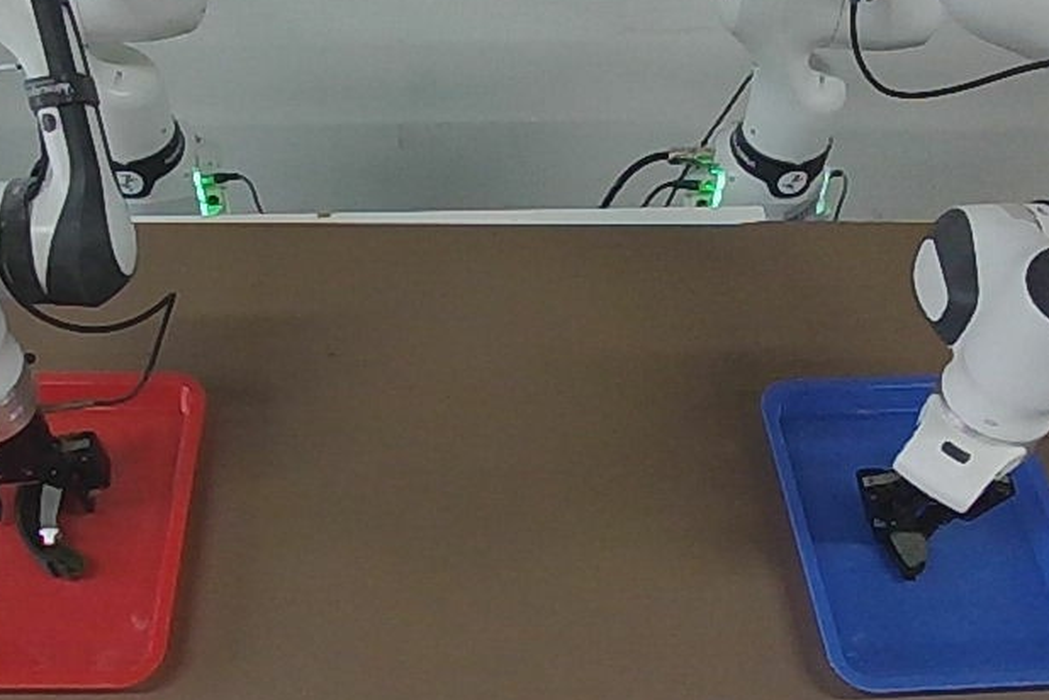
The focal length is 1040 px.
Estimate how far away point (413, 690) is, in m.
0.910
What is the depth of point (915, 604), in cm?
96.4
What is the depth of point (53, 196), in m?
0.789
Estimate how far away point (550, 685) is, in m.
0.917
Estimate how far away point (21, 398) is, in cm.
82.6
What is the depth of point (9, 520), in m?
0.977
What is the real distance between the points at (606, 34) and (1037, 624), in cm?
120.1
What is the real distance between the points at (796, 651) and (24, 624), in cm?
69.5
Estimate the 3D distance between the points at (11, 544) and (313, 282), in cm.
42.7
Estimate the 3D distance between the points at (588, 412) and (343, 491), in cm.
26.7
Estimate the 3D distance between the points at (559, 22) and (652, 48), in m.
0.168
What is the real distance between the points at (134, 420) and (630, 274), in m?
0.573
